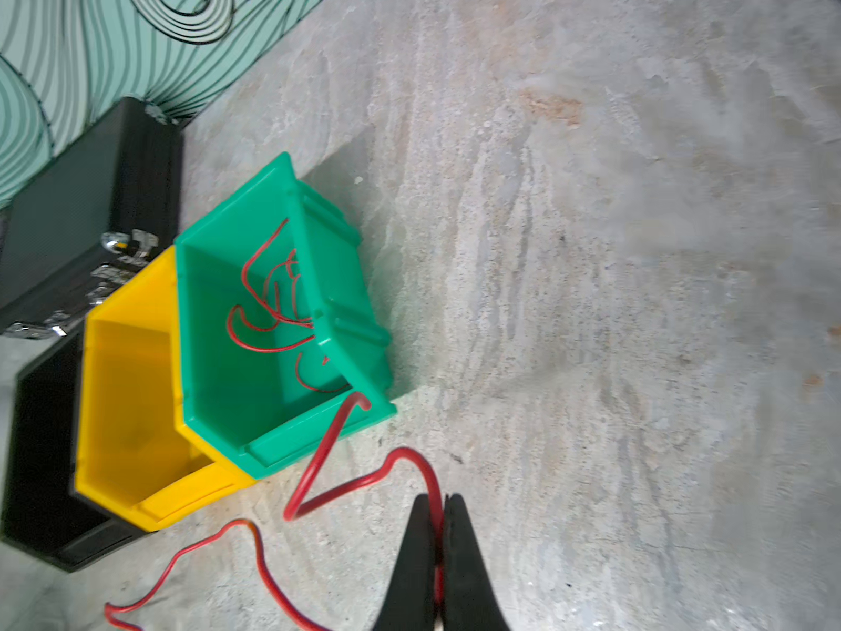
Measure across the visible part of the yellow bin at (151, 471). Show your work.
Physical span ≈ 18.2 cm
Edges: (102, 303), (177, 520)
Span in the image = sqrt((177 - 102)^2 + (520 - 303)^2) = 230 px
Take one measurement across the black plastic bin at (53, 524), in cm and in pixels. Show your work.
Physical span ≈ 18.0 cm
Edges: (21, 371), (82, 566)
Span in the image = sqrt((82 - 21)^2 + (566 - 371)^2) = 204 px
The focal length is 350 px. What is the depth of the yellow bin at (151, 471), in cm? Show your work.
Depth = focal length * physical span / span in the image = 350 * 18.2 / 230 = 27.7 cm
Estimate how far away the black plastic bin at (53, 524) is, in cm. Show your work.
Depth = focal length * physical span / span in the image = 350 * 18.0 / 204 = 30.9 cm
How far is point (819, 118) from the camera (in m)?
0.19
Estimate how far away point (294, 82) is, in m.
0.40
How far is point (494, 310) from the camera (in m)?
0.24
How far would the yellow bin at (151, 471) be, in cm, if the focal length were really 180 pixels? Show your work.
Depth = focal length * physical span / span in the image = 180 * 18.2 / 230 = 14.2 cm
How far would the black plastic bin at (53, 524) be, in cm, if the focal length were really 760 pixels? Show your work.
Depth = focal length * physical span / span in the image = 760 * 18.0 / 204 = 67.1 cm
